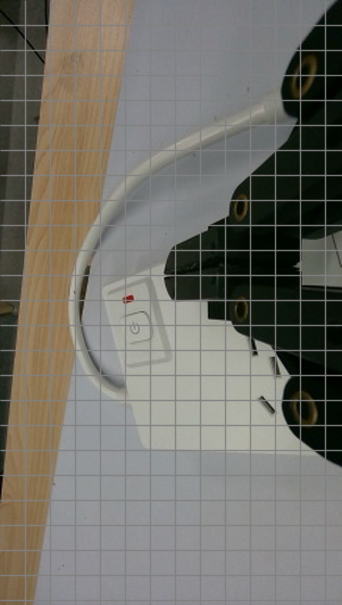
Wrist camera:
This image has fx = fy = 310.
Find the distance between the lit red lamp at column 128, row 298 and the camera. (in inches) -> 5.7
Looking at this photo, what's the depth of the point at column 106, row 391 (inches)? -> 7.3
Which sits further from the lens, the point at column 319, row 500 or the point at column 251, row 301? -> point at column 319, row 500
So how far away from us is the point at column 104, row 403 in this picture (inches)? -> 7.9
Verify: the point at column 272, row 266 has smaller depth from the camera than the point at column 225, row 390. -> Yes
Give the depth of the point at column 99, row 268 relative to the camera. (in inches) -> 7.4
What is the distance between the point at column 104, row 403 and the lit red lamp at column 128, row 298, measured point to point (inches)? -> 3.5
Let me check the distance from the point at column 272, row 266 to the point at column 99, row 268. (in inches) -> 5.1
